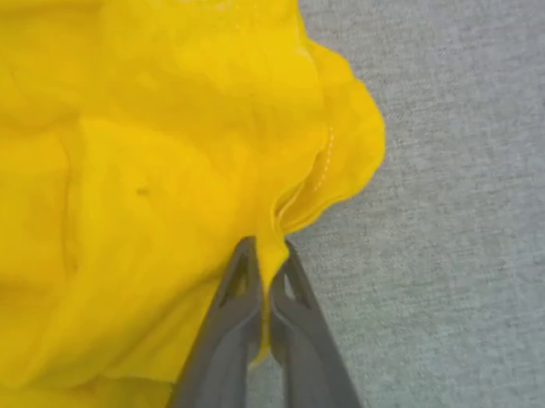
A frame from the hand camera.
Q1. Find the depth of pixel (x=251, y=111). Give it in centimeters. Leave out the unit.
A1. 10.8

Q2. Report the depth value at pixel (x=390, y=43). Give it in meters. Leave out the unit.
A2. 0.124

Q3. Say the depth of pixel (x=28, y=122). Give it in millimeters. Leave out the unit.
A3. 124

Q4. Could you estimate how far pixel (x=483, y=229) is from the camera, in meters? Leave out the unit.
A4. 0.112

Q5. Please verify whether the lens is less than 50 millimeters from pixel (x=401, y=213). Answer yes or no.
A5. no

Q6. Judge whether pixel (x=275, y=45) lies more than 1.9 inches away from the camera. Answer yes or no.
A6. yes

